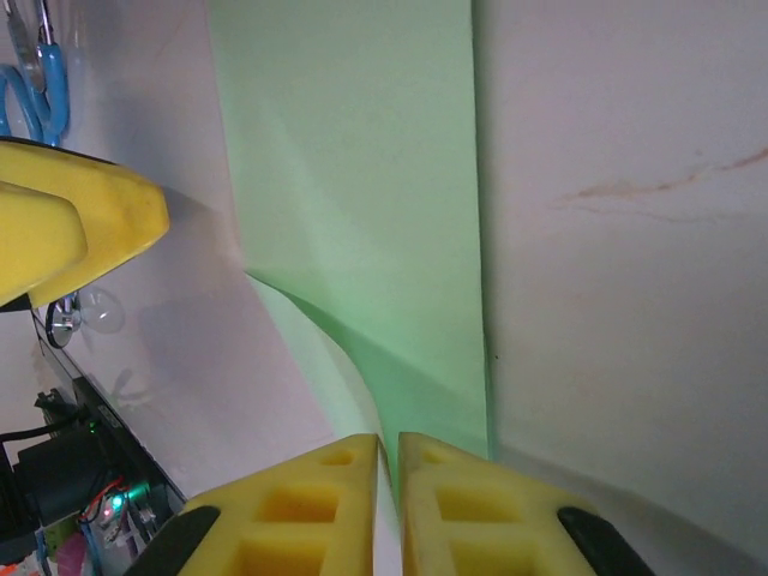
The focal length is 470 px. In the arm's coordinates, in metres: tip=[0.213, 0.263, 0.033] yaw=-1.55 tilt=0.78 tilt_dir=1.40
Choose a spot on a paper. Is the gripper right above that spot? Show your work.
Paper: at (348, 95)
Going straight down, the gripper lands at: (456, 411)
Error right in the picture ≈ -0.035 m
Error up in the picture ≈ 0.069 m
Picture right, in the arm's axes = (cos(yaw), sin(yaw)) = (cos(-1.55), sin(-1.55)) = (0.021, -1.000)
Picture up, in the arm's axes = (-sin(yaw), cos(yaw)) = (1.000, 0.021)
Move = error right × picture right + error up × picture up = -0.035 × (0.021, -1.000) + 0.069 × (1.000, 0.021) = (0.068, 0.036) m
Goal = tip + move = (0.213, 0.263) + (0.068, 0.036) = (0.281, 0.299) m
Distance to move = √(0.068² + 0.036²) = 0.077 m
Lined up (within 0.02 m)? 0.077 ≥ 0.02, so no
